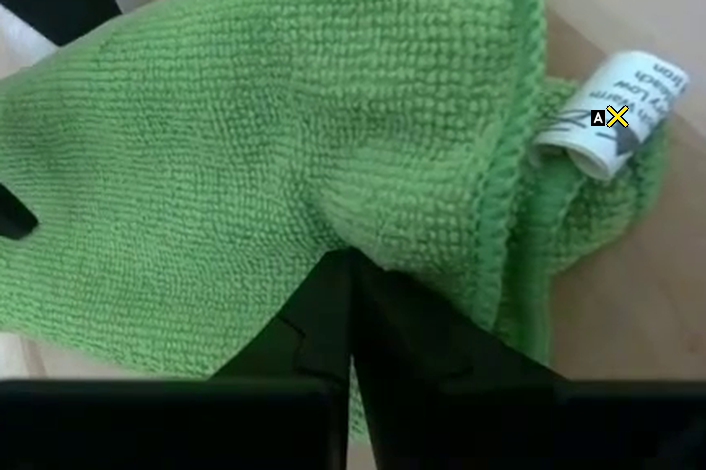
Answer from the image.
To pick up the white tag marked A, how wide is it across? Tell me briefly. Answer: For the white tag marked A, the width is 0.5 in.
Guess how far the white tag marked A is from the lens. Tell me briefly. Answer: The range from the camera to the white tag marked A is 3.1 in.
